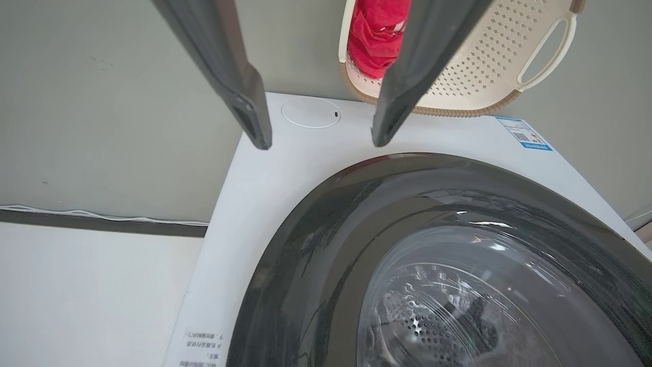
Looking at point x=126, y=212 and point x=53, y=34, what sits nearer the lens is point x=53, y=34.
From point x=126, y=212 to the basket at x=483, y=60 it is 979mm.
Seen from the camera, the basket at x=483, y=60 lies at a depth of 431mm.
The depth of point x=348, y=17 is 303mm.
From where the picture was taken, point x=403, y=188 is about 285mm away.
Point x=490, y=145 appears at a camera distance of 442mm.
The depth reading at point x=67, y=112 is 510mm.
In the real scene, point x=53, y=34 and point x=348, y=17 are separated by 521mm, point to point.
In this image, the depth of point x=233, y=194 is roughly 288mm.
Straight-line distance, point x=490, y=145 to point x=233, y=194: 437mm.
